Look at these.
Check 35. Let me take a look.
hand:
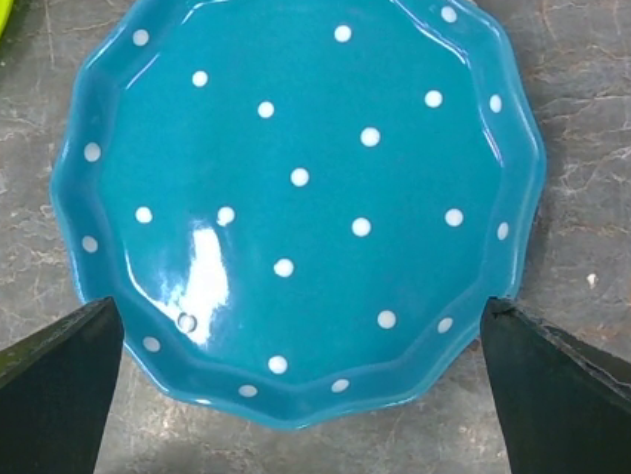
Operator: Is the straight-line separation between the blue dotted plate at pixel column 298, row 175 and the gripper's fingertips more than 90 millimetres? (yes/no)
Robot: yes
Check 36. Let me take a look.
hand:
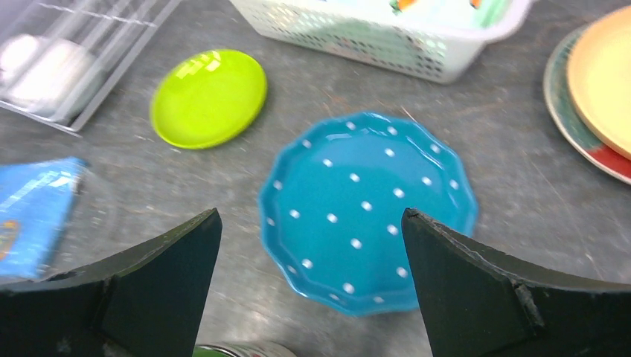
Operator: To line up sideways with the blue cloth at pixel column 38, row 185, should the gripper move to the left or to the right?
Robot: left
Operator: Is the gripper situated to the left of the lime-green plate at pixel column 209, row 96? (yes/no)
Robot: no
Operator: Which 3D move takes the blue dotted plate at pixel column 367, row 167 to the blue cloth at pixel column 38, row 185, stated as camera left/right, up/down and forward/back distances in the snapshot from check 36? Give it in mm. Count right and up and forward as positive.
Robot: -390, -19, 64
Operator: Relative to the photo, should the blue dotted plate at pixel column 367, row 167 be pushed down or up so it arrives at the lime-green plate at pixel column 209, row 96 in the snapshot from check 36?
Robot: up
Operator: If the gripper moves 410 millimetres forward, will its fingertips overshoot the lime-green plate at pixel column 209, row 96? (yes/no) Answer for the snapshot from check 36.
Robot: yes
